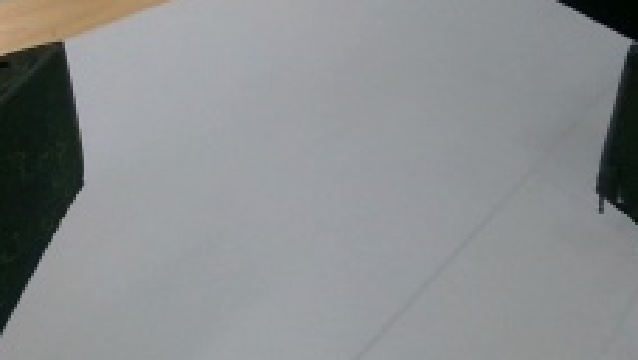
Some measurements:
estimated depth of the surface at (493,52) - 20.7 inches
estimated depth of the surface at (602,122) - 19.2 inches
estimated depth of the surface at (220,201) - 14.2 inches
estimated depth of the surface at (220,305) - 12.5 inches
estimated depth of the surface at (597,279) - 14.8 inches
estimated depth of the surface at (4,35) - 17.9 inches
